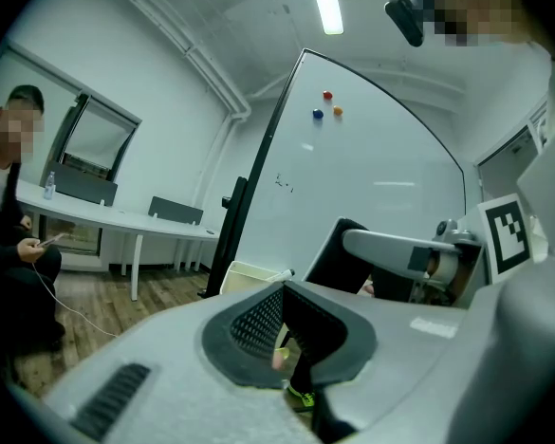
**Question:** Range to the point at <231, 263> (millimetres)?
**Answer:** about 258 millimetres

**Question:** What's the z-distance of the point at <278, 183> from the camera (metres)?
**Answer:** about 0.296 metres

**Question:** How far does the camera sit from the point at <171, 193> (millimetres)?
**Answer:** about 1668 millimetres

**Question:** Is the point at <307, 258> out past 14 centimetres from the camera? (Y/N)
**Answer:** Y

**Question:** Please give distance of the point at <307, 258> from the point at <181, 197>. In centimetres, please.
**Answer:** about 215.4 centimetres

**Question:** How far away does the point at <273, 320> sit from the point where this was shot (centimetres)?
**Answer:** about 9.0 centimetres

